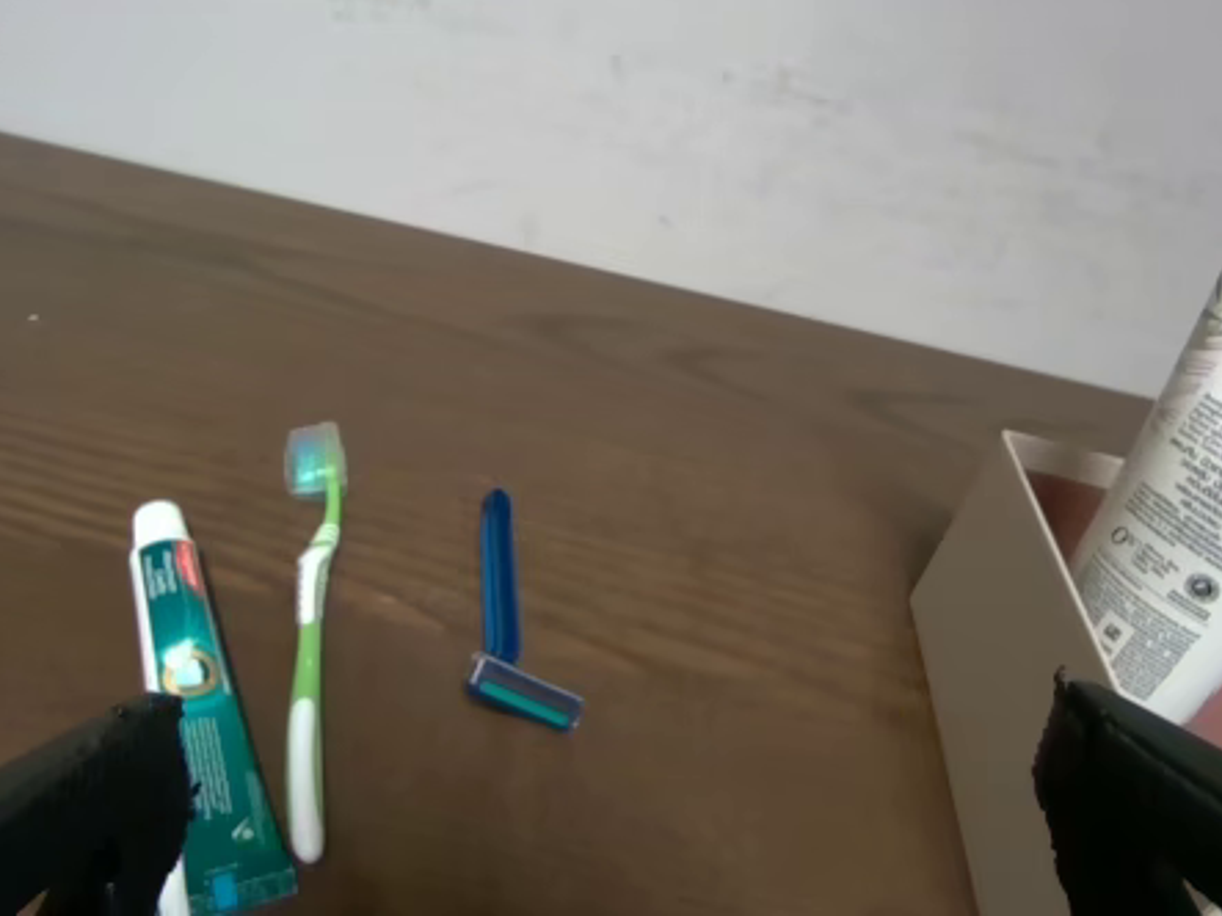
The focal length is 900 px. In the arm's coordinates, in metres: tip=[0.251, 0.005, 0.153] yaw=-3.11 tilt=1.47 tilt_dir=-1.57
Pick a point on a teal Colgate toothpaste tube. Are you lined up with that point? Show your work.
Teal Colgate toothpaste tube: pixel (233, 875)
Where the gripper would land if lowered vertically: below the picture
Offset right in the picture ≈ -0.057 m
Offset up in the picture ≈ 0.070 m
Picture right, in the arm's axes = (cos(yaw), sin(yaw)) = (cos(-3.11), sin(-3.11)) = (-1.000, -0.032)
Picture up, in the arm's axes = (-sin(yaw), cos(yaw)) = (0.032, -1.000)
Move = offset right × picture right + offset up × picture up = -0.057 × (-1.000, -0.032) + 0.070 × (0.032, -1.000) = (0.059, -0.068) m
Target = tip + move = (0.251, 0.005) + (0.059, -0.068) = (0.310, -0.063) m
Distance to move = √(0.059² + (-0.068)²) = 0.090 m
Lined up (within 0.02 m)? 0.090 ≥ 0.02, so no
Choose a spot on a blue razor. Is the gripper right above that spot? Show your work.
Blue razor: pixel (508, 691)
Where the gripper would land if lowered vertically: below the picture
Offset right in the picture ≈ 0.009 m
Offset up in the picture ≈ 0.141 m
Picture right, in the arm's axes = (cos(yaw), sin(yaw)) = (cos(-3.11), sin(-3.11)) = (-1.000, -0.032)
Picture up, in the arm's axes = (-sin(yaw), cos(yaw)) = (0.032, -1.000)
Move = offset right × picture right + offset up × picture up = 0.009 × (-1.000, -0.032) + 0.141 × (0.032, -1.000) = (-0.004, -0.141) m
Target = tip + move = (0.251, 0.005) + (-0.004, -0.141) = (0.247, -0.136) m
Distance to move = √((-0.004)² + (-0.141)²) = 0.141 m
Lined up (within 0.02 m)? 0.141 ≥ 0.02, so no
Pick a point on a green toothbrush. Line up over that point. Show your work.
Green toothbrush: pixel (318, 451)
Where the gripper would land if lowered vertically: below the picture
Offset right in the picture ≈ -0.080 m
Offset up in the picture ≈ 0.245 m
Picture right, in the arm's axes = (cos(yaw), sin(yaw)) = (cos(-3.11), sin(-3.11)) = (-1.000, -0.032)
Picture up, in the arm's axes = (-sin(yaw), cos(yaw)) = (0.032, -1.000)
Move = offset right × picture right + offset up × picture up = -0.080 × (-1.000, -0.032) + 0.245 × (0.032, -1.000) = (0.088, -0.242) m
Target = tip + move = (0.251, 0.005) + (0.088, -0.242) = (0.339, -0.237) m
Distance to move = √(0.088² + (-0.242)²) = 0.258 m
Lined up before moving (within 0.02 m)? 0.258 ≥ 0.02, so no
